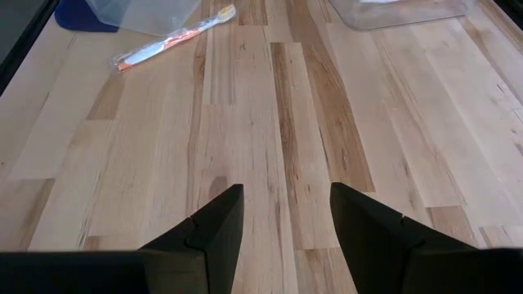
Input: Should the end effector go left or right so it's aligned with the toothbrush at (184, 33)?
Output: Left.
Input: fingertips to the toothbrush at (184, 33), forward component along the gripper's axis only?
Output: Roughly 29.9 cm.
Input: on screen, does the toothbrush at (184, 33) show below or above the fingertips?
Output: Above.
